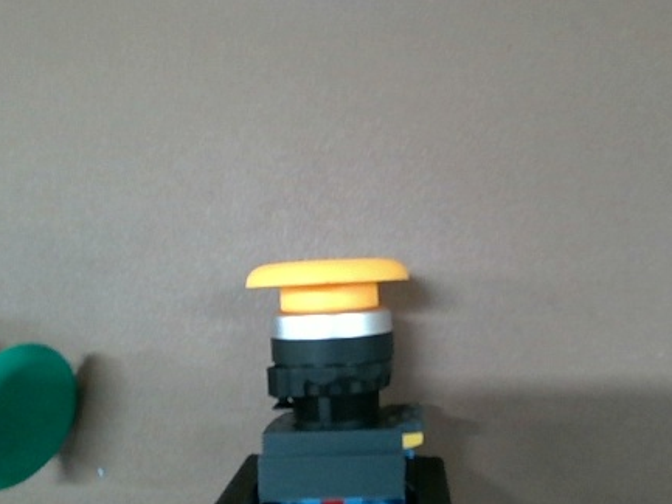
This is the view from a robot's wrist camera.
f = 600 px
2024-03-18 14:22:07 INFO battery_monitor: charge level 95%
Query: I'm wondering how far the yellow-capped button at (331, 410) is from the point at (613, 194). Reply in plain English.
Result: roughly 9.8 cm
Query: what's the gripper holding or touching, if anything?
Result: the push button with the wide flat cap
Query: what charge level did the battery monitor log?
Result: it logged a charge level of 95%.
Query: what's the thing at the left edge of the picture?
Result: it's a round green cap, partly cut off by the edge of the photo.
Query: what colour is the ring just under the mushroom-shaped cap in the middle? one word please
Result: silver
